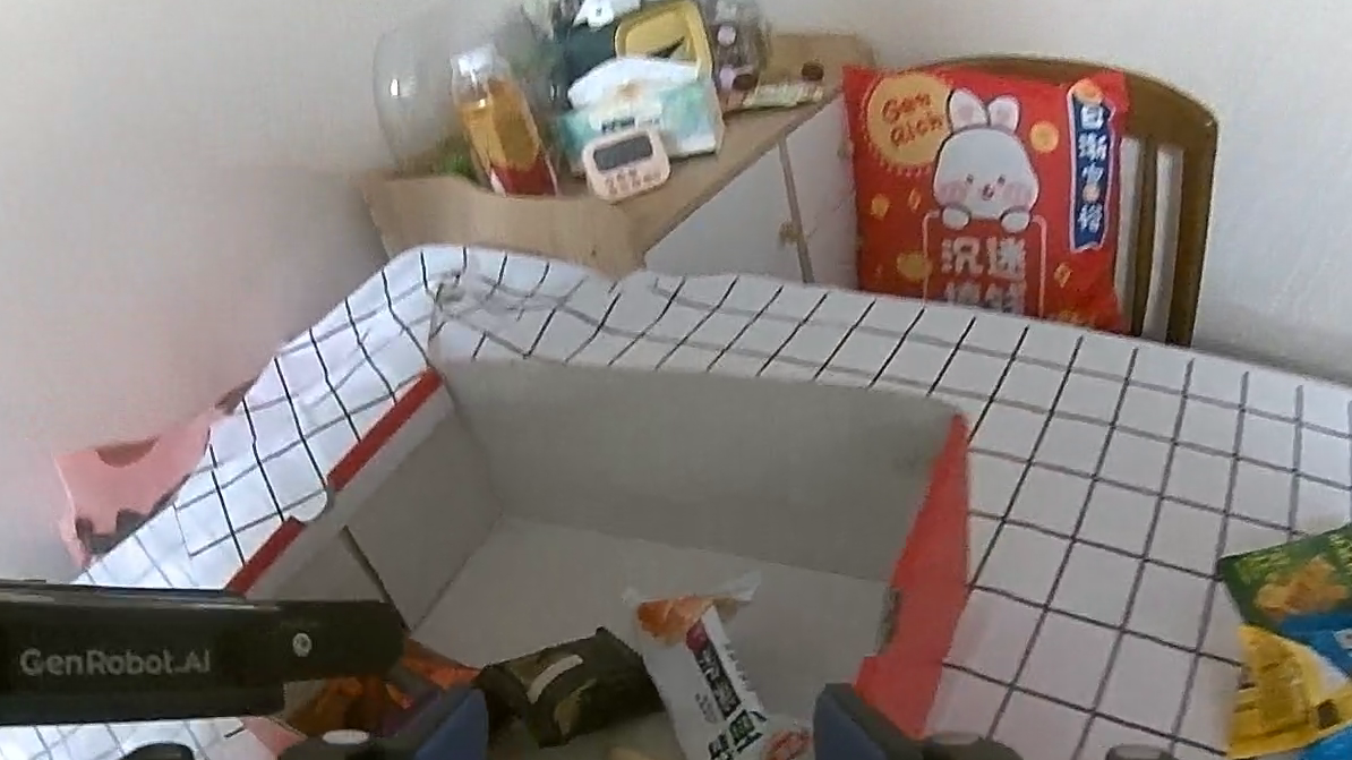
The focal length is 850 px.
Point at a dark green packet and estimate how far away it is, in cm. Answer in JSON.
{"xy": [575, 685], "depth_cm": 33.8}
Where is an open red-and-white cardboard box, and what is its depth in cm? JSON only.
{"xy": [694, 459], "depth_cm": 39.4}
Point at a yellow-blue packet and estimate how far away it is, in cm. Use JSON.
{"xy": [1328, 685], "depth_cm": 24.1}
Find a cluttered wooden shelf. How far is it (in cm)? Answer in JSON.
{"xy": [568, 228], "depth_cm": 69.9}
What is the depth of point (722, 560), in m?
0.423
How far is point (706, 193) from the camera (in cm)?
75.0
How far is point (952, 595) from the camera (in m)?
0.330
